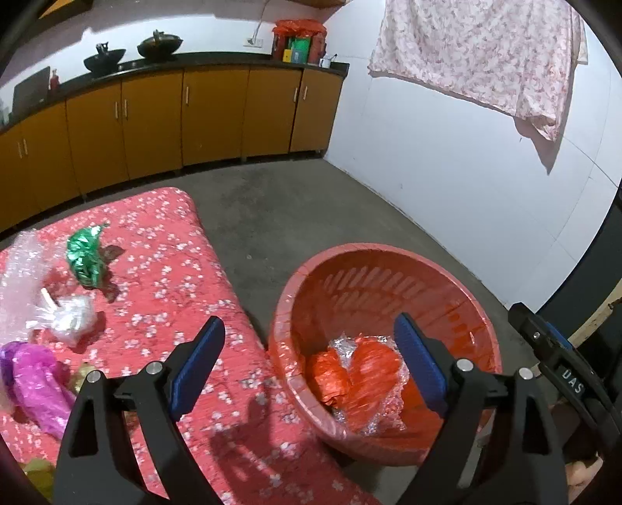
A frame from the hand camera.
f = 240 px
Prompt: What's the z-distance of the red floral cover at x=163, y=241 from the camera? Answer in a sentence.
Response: The camera is separated from the red floral cover at x=163, y=241 by 0.253 m.

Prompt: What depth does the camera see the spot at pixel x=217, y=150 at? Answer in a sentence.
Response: The spot at pixel x=217, y=150 appears at a camera distance of 1.397 m.

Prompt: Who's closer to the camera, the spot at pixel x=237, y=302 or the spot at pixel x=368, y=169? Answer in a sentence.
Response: Measured from the camera, the closer of the spot at pixel x=237, y=302 and the spot at pixel x=368, y=169 is the spot at pixel x=237, y=302.

